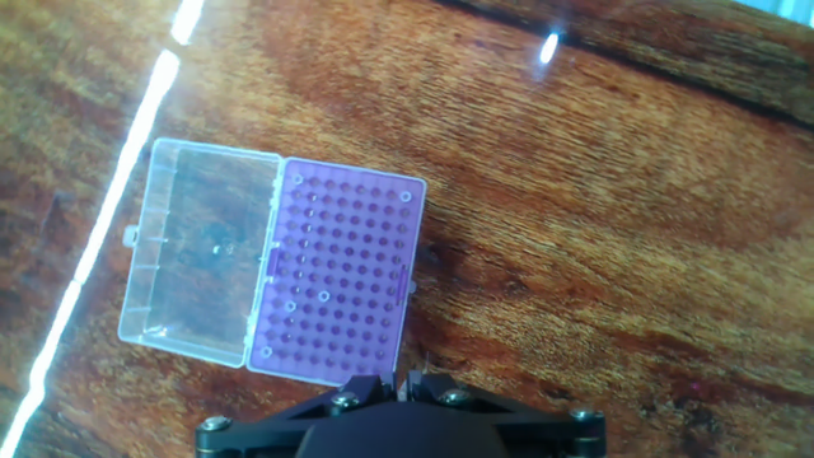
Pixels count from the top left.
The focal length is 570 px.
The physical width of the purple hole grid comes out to 3.1 inches.
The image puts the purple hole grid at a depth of 12.7 inches.
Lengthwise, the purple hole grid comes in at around 4.8 inches.
